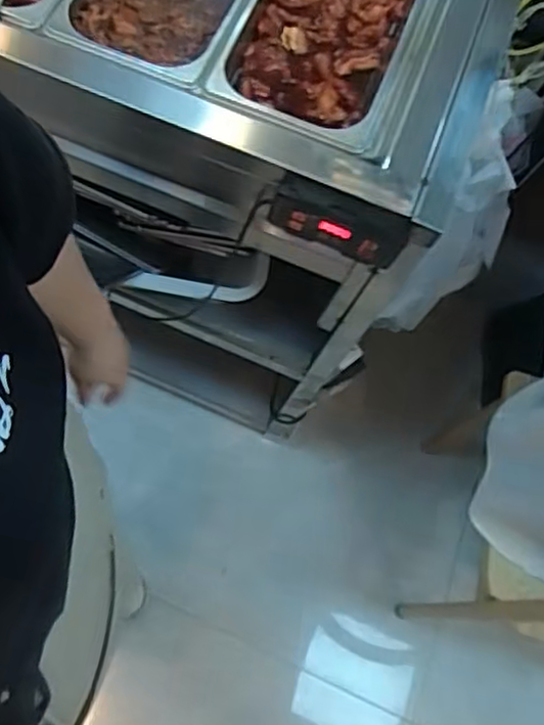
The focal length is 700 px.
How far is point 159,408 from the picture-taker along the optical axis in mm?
1415

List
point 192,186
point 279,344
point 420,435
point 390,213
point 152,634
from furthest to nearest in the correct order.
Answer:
point 420,435 > point 152,634 > point 279,344 > point 192,186 > point 390,213

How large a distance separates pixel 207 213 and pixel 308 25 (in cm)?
23.6

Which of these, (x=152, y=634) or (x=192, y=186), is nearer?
(x=192, y=186)

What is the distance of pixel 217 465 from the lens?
1424 millimetres

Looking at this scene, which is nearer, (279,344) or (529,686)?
(279,344)

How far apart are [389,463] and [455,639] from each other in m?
0.336

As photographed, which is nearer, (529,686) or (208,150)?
(208,150)

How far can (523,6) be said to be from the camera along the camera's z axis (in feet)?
2.736

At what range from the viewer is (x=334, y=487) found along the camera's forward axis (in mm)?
1427

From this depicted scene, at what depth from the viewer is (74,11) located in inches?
27.07

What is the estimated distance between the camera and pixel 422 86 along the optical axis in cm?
73.4

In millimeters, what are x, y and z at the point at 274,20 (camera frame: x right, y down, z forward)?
(2, -378, 752)

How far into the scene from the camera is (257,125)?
2.188ft

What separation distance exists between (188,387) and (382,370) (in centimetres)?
46.1

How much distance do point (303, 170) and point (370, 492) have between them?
3.011 feet

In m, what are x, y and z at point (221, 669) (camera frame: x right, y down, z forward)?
(-0.101, 0.562, 1.344)

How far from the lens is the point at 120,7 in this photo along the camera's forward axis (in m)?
0.719

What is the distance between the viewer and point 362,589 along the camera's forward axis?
1.404 metres

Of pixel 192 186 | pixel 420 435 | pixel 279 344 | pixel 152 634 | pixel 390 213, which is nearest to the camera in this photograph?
pixel 390 213

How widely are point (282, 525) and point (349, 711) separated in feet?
1.124

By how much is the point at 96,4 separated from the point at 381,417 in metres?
1.086

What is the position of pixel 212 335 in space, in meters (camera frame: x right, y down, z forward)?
(-0.096, -0.043, 1.077)
